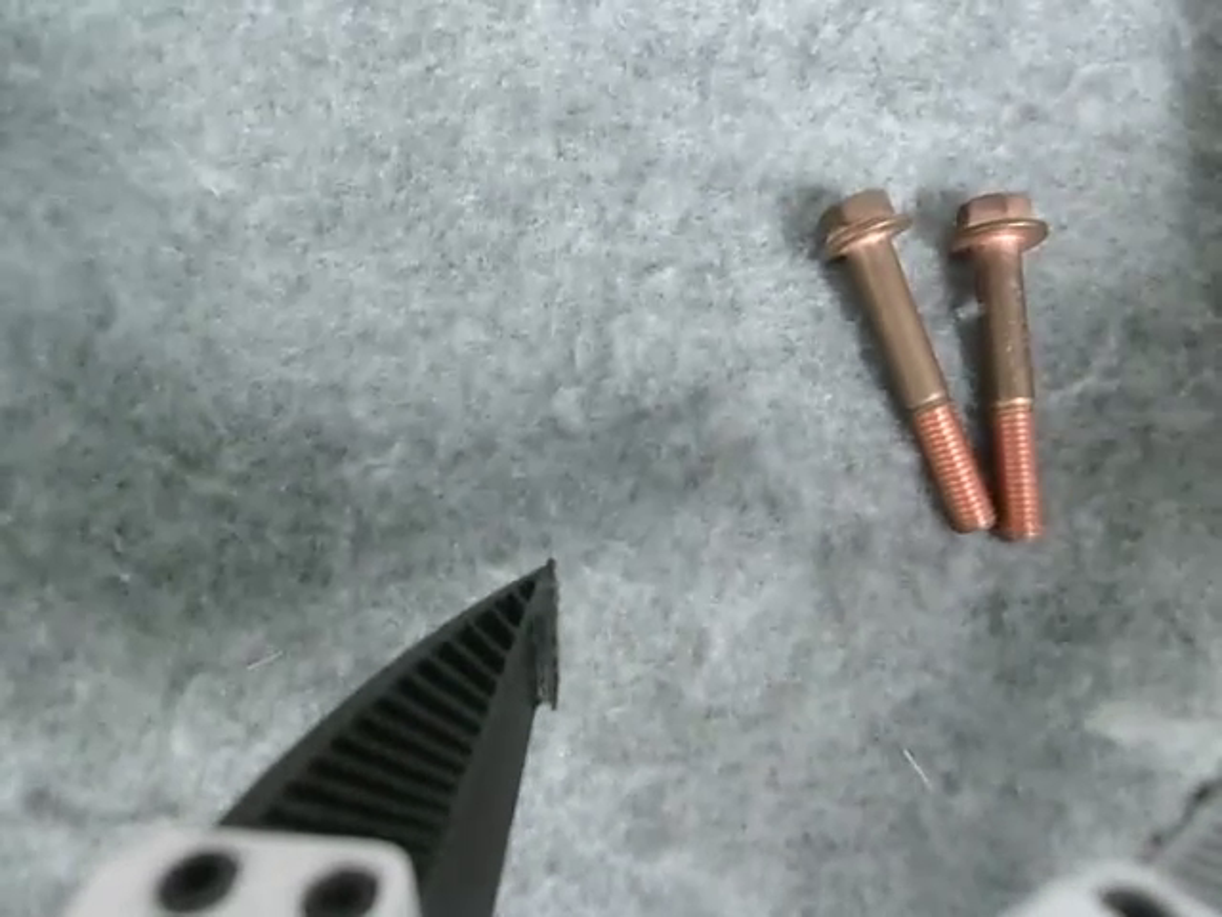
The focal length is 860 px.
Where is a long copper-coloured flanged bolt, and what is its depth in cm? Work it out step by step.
Location: (860, 228)
Endpoints: (855, 195), (951, 524)
Size in pixels = sqrt((951 - 855)**2 + (524 - 195)**2) = 343 px
Actual size ~ 7.4 cm
Depth = focal length * actual size / size in pixels = 860 * 7.4 / 343 = 18.6 cm
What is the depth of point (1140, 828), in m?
0.178
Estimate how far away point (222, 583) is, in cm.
16.3
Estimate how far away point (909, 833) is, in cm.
17.1
